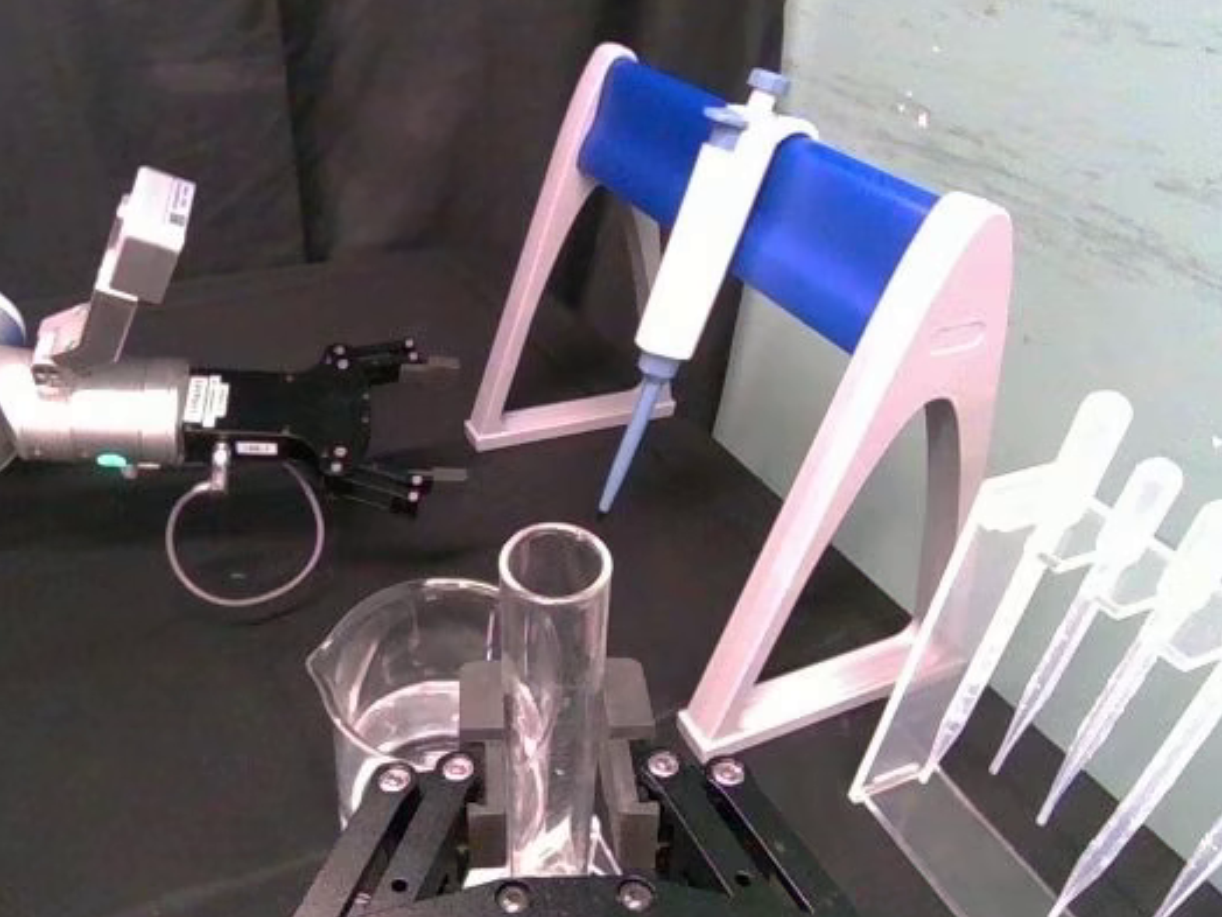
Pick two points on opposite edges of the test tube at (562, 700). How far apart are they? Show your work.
Actual size ≈ 1.5 cm
Edges: (504, 700), (600, 700)
Apparent size = 600 − 504 = 96 px
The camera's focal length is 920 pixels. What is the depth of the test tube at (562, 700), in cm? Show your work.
Depth = focal length × actual size / apparent size = 920 × 1.5 / 96 = 14.4 cm
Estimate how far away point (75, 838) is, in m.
0.402
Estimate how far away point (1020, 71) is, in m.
0.710
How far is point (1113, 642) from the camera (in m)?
0.726
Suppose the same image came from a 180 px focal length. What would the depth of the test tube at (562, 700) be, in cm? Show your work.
Depth = focal length × actual size / apparent size = 180 × 1.5 / 96 = 2.8 cm
